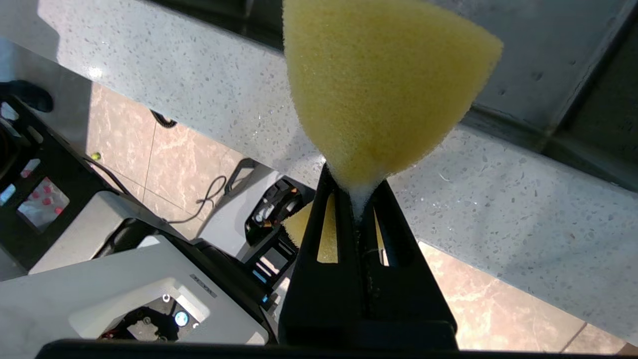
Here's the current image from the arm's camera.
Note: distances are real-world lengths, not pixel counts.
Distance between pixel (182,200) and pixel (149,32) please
124.5 cm.
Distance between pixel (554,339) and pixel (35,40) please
145.9 cm.
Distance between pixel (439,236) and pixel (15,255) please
50.3 cm.
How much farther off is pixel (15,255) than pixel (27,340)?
22.1 cm.
